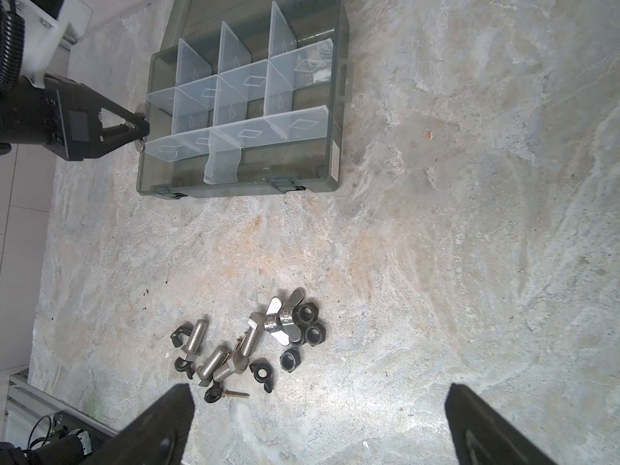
The spot at pixel (11, 186) is at a depth of 59 centimeters.
Of the spot at pixel (251, 262) and the spot at pixel (133, 150), the more distant from the viewpoint is the spot at pixel (133, 150).
The spot at pixel (369, 102) appears at a camera distance of 30 centimeters.
Seen from the camera, the spot at pixel (210, 341) lies at a depth of 36 centimeters.
By my estimate, the spot at pixel (423, 58) is 28 centimeters from the camera.
Between the spot at pixel (11, 186) and the spot at pixel (210, 341), the distance is 60 centimeters.
